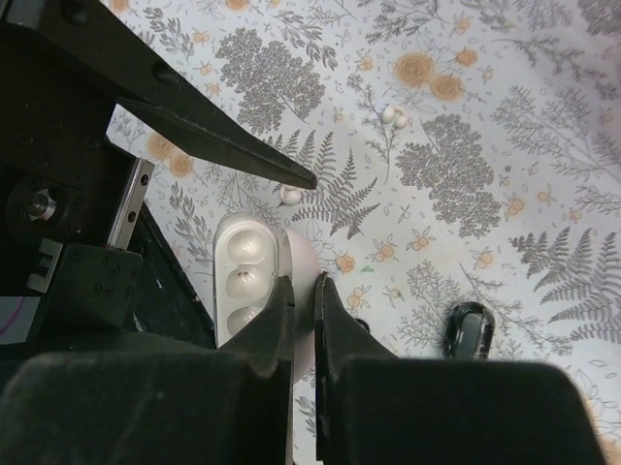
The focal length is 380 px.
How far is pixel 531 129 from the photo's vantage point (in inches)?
14.73

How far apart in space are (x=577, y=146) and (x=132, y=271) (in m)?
0.40

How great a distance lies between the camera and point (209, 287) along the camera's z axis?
1.380ft

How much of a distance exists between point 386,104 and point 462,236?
0.16 meters

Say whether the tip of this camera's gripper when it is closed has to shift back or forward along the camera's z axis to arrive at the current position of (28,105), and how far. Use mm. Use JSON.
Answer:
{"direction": "back", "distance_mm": 25}

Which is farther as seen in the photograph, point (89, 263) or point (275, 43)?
point (275, 43)

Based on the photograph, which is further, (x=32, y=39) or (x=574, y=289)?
(x=574, y=289)

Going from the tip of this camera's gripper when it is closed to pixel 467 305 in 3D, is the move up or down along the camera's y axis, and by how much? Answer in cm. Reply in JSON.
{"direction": "down", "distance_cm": 4.4}

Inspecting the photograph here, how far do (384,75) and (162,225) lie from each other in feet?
0.99

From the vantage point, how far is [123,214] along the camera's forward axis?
0.19m

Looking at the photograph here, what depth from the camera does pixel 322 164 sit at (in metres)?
0.41

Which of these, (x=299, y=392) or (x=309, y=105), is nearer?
(x=299, y=392)

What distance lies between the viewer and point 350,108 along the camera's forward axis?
1.367ft

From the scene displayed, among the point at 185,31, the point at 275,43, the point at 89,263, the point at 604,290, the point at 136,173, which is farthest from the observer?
the point at 185,31

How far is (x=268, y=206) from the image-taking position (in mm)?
420

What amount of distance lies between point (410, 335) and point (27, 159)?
333 millimetres

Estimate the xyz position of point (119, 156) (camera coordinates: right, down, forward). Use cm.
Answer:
(-9.3, -3.9, 18.4)

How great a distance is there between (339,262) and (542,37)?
310 mm

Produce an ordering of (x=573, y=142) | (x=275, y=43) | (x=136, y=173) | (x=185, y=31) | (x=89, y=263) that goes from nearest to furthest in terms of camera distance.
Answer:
(x=89, y=263) < (x=136, y=173) < (x=573, y=142) < (x=275, y=43) < (x=185, y=31)

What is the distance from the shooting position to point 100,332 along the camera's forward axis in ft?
0.57

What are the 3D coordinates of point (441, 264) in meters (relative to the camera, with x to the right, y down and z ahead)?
(0.129, 0.028, 0.373)

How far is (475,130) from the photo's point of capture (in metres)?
0.39

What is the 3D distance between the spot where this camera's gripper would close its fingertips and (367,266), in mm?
246

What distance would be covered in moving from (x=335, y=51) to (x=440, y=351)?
0.34m

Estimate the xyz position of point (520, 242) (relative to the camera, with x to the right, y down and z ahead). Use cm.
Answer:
(20.0, 0.6, 36.1)

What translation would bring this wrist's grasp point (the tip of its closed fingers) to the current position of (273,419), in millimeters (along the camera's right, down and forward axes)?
(-4, 8, -92)

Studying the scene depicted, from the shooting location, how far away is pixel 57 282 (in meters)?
0.15
